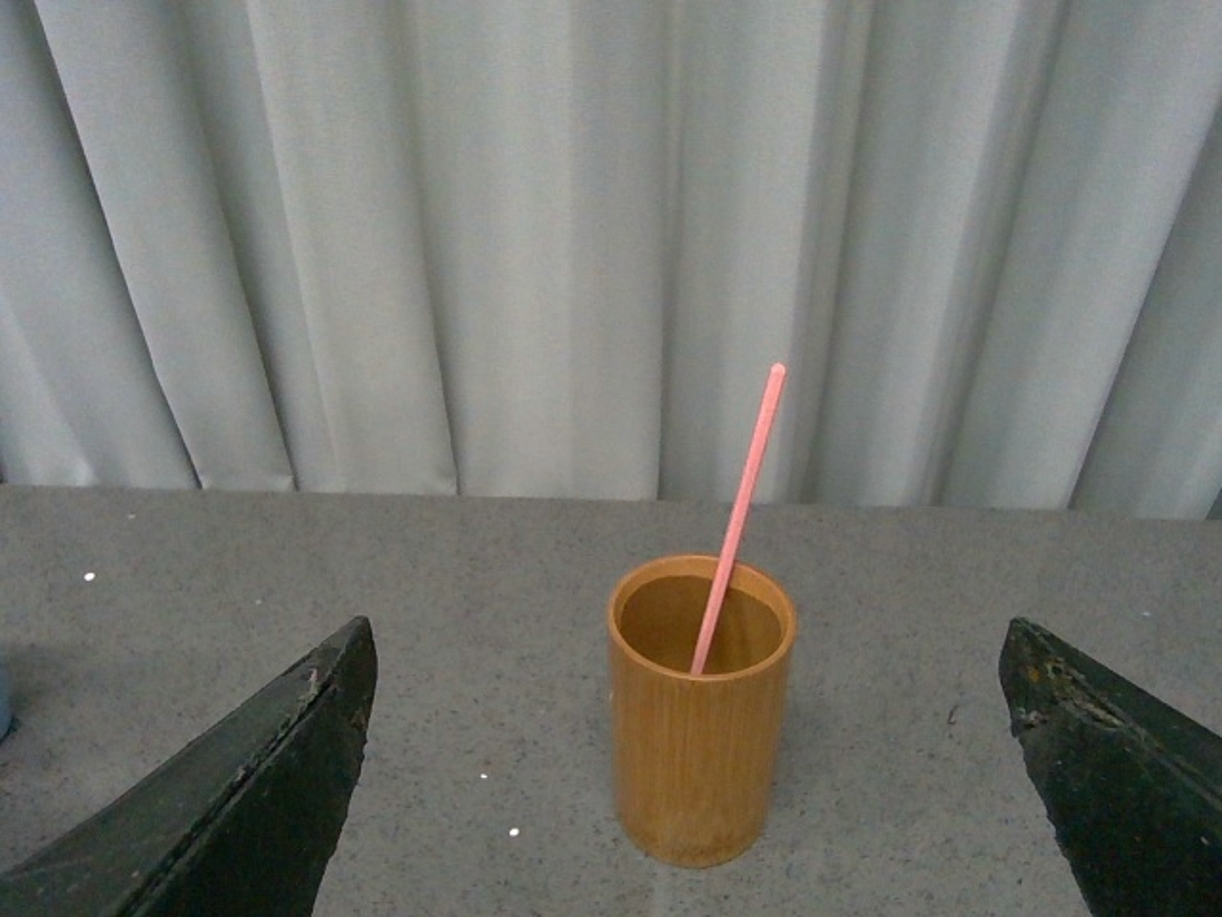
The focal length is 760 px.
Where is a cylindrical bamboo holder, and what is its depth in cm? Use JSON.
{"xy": [699, 746], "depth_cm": 32.2}
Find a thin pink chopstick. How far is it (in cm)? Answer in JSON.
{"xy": [739, 514], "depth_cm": 35.5}
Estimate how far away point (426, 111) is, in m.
0.525
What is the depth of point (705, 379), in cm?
63.2
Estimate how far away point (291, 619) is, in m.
0.518
